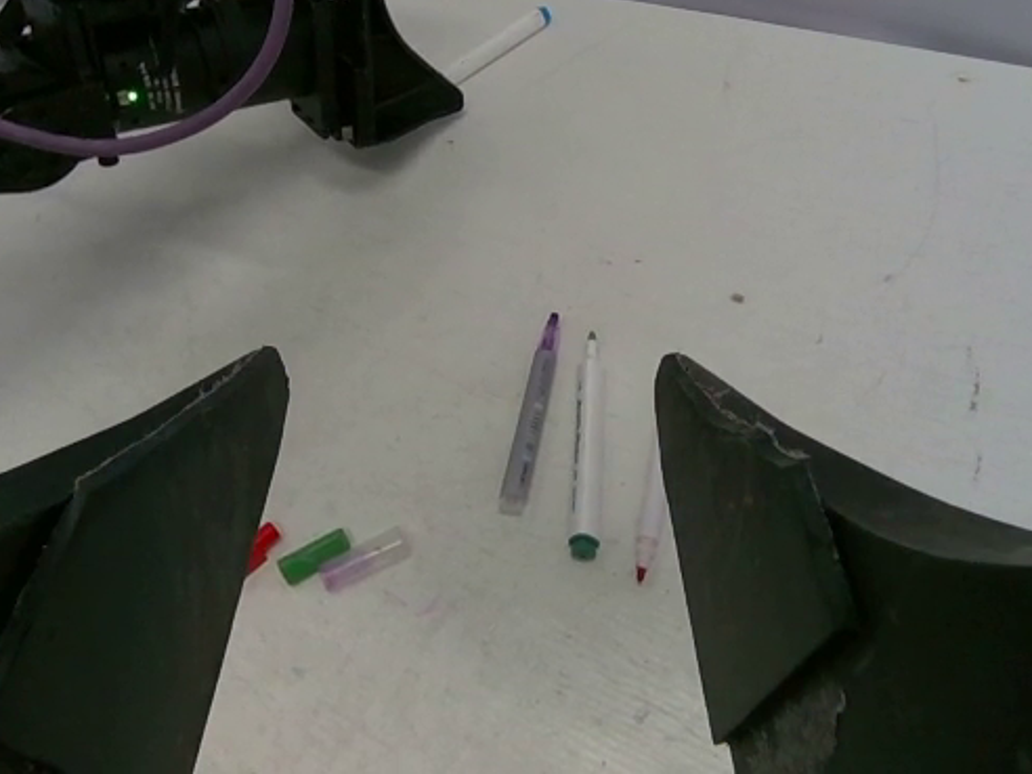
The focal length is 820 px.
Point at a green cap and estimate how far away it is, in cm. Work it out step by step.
Position in the image: (303, 563)
Edge pixels: (284, 574), (350, 537)
Apparent size = sqrt((350 - 284)**2 + (574 - 537)**2) = 76 px
True size ~ 3.2 cm
Distance = focal length * true size / apparent size = 820 * 3.2 / 76 = 34.5 cm
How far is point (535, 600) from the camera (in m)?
0.338
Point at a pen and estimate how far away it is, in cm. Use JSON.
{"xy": [523, 460], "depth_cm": 36.8}
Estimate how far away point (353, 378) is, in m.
0.423
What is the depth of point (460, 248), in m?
0.465
